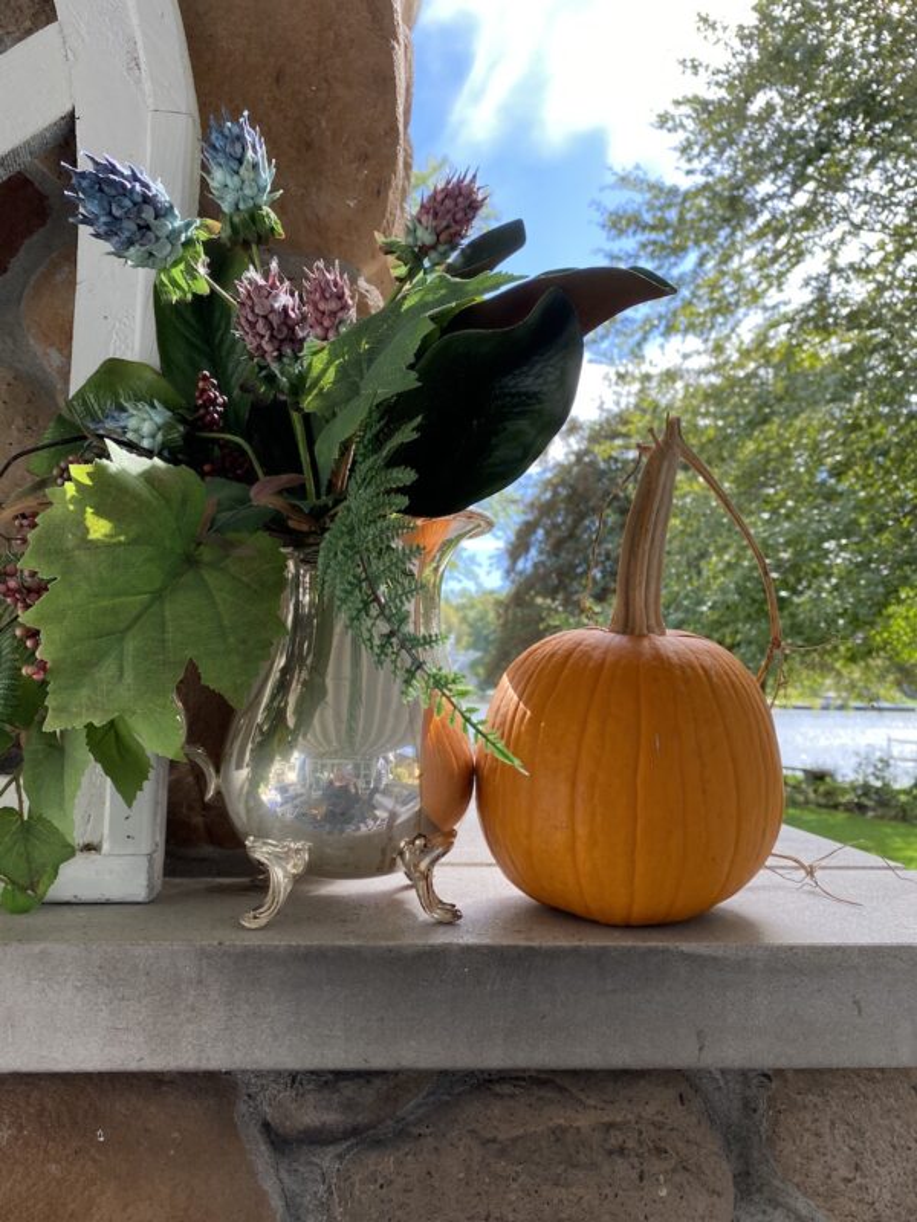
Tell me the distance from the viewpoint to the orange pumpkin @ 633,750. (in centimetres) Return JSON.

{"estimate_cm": 65.5}

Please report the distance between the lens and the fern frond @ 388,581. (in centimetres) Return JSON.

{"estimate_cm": 59.1}

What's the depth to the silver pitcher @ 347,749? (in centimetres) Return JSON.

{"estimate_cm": 65.5}

